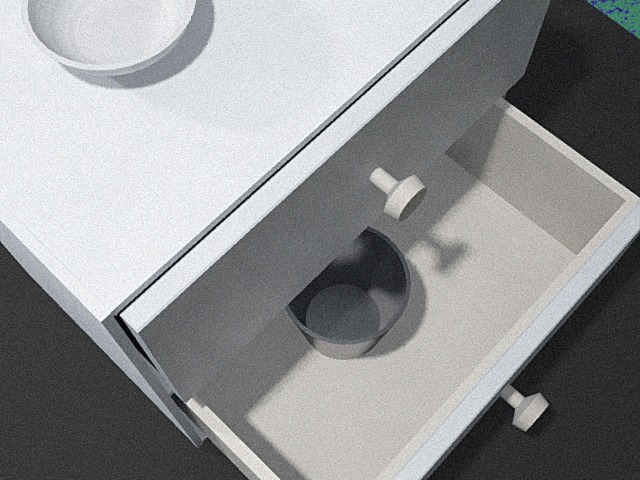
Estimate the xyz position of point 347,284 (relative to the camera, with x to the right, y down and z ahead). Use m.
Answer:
(0.022, 0.035, 0.646)

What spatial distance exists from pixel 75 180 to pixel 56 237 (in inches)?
1.15

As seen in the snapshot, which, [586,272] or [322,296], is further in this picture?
[322,296]

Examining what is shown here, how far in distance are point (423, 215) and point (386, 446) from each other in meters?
0.191

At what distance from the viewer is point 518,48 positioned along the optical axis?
51.2 centimetres

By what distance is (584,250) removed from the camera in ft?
1.793

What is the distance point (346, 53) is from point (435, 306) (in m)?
0.287

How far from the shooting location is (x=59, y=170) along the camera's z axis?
379 millimetres

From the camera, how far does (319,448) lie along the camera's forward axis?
59.7 cm

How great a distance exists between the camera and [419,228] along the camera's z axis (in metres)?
0.670

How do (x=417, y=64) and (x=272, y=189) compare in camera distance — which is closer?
(x=272, y=189)

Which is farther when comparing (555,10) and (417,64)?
(555,10)

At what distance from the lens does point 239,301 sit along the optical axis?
0.427 meters

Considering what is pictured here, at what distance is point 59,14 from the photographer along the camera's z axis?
40.4 centimetres

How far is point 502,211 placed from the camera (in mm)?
675

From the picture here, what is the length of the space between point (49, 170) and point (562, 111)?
49.1cm

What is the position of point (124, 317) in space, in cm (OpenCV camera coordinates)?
(-8.5, 3.4, 35.7)
